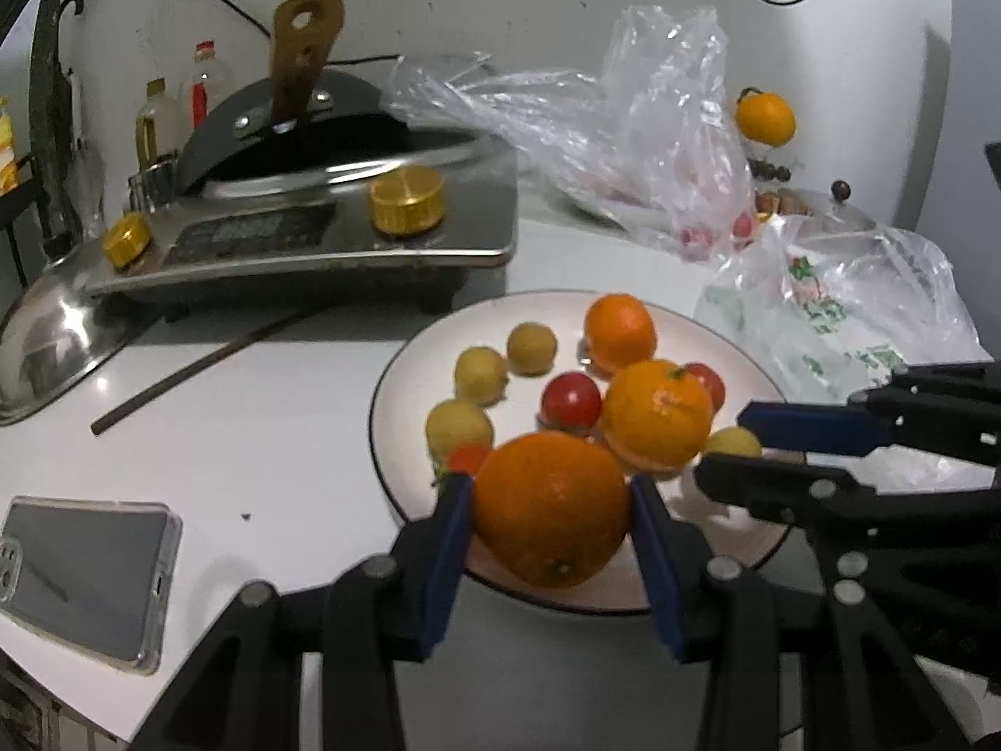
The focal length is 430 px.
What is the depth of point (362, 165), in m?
0.245
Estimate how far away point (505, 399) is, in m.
0.198
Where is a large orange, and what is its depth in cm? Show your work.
Position in the image: (618, 323)
Endpoints: (586, 344), (651, 317)
Span in the image = sqrt((651 - 586)^2 + (344 - 317)^2) = 70 px
Actual span ≈ 3.4 cm
Distance = focal length * actual span / span in the image = 430 * 3.4 / 70 = 20.9 cm
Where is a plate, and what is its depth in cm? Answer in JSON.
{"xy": [415, 380], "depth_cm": 17.6}
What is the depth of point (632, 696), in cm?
10.4
